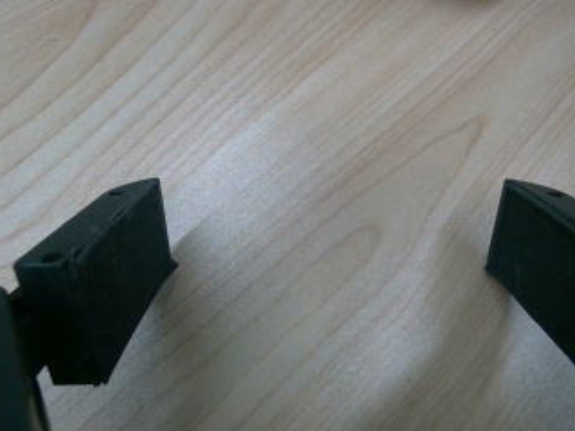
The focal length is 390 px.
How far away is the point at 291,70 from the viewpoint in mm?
125

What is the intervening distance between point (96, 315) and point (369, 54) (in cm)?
11.0

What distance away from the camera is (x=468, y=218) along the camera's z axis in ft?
0.339

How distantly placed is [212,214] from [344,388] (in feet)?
0.179

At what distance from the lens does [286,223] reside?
0.104 m

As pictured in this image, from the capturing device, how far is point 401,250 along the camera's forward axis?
100 millimetres

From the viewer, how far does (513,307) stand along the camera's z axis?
0.307 ft

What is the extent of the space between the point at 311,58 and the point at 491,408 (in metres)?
0.110

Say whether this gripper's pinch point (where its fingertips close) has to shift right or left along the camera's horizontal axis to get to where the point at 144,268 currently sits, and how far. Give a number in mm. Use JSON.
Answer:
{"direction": "left", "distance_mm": 39}

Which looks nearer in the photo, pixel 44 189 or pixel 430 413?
pixel 430 413

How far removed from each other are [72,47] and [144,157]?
2.06 inches

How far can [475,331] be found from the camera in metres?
0.092

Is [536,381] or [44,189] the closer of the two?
[536,381]

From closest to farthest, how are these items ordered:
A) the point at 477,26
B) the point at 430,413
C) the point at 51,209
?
the point at 430,413 < the point at 51,209 < the point at 477,26

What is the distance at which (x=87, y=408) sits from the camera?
88 mm

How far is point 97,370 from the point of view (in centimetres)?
6.6

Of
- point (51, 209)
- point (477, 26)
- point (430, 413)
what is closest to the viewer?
point (430, 413)

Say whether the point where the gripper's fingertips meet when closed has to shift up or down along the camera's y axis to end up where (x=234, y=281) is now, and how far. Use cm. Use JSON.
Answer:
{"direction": "down", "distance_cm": 2.1}

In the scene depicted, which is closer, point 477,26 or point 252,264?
point 252,264

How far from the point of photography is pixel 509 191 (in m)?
0.082

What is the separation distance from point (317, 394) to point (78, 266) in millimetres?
57

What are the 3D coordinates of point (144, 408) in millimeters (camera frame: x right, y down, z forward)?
(-32, 43, 88)

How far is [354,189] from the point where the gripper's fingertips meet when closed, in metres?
0.009

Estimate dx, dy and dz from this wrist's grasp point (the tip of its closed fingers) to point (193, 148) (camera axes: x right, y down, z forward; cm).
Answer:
(-3.7, -1.5, 0.7)

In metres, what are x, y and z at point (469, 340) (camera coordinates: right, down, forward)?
(0.044, 0.030, 0.091)

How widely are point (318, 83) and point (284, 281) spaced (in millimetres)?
64

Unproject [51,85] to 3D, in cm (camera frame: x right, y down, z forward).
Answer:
(-7.4, -4.1, 12.6)
